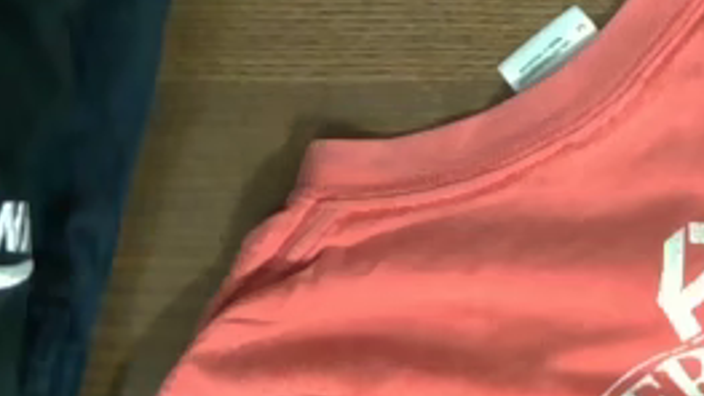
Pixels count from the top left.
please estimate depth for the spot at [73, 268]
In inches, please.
10.4 in
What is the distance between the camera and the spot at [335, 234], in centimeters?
27.8 cm
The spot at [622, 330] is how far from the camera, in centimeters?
27.4 cm
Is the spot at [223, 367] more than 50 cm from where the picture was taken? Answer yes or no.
no
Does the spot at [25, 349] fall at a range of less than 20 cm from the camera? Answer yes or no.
no
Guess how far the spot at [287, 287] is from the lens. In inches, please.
10.8 in
